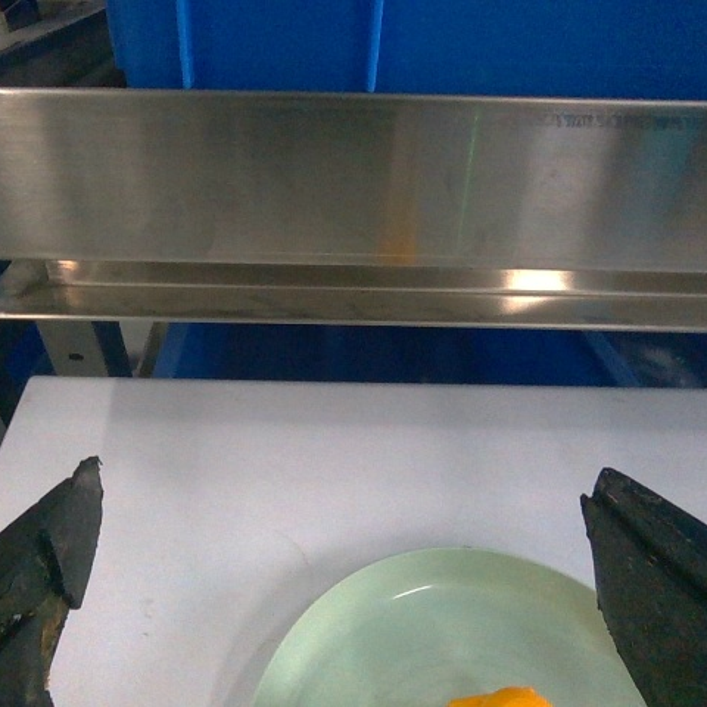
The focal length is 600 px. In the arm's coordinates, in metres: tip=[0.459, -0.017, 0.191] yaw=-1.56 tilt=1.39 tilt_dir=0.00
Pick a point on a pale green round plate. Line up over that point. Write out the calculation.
Pale green round plate: pixel (392, 648)
Where the gripper would land: below the picture
Gap right in the picture ≈ 0.037 m
Gap up in the picture ≈ 0.048 m
Picture right, in the arm's axes = (cos(yaw), sin(yaw)) = (cos(-1.56), sin(-1.56)) = (0.011, -1.000)
Picture up, in the arm's axes = (-sin(yaw), cos(yaw)) = (1.000, 0.011)
Move = gap right × picture right + gap up × picture up = 0.037 × (0.011, -1.000) + 0.048 × (1.000, 0.011) = (0.048, -0.036) m
Target = tip + move = (0.459, -0.017) + (0.048, -0.036) = (0.507, -0.053) m
Length of the move = √(0.048² + (-0.036)²) = 0.060 m
Already lined up (within 0.02 m)? 0.060 ≥ 0.02, so no
